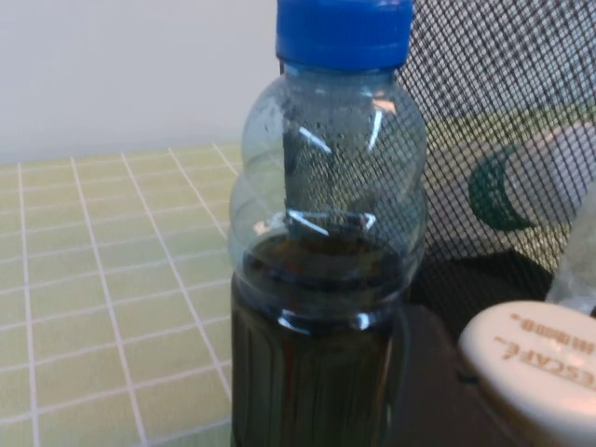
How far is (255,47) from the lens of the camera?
1.947ft

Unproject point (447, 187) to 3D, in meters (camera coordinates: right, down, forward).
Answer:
(0.076, -0.022, 0.282)

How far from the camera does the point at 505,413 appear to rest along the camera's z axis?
0.293 feet

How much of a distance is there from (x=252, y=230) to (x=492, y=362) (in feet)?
0.37

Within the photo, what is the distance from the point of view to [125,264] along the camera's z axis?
1.339 feet

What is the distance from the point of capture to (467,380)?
0.09m

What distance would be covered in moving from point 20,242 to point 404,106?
0.35 m

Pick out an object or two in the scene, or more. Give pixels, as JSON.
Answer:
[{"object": "green band", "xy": [498, 191]}]

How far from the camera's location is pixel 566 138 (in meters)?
0.23

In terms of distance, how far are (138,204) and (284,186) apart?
33.9cm

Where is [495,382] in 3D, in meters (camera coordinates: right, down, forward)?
(0.032, 0.024, 0.091)

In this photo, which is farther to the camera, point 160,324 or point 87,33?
point 87,33

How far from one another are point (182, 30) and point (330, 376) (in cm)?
45.3

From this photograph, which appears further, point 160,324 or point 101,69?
point 101,69

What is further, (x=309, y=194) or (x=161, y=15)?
(x=161, y=15)

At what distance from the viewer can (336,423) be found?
0.21 m

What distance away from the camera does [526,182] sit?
0.25 meters

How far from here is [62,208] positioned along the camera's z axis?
48.2 centimetres
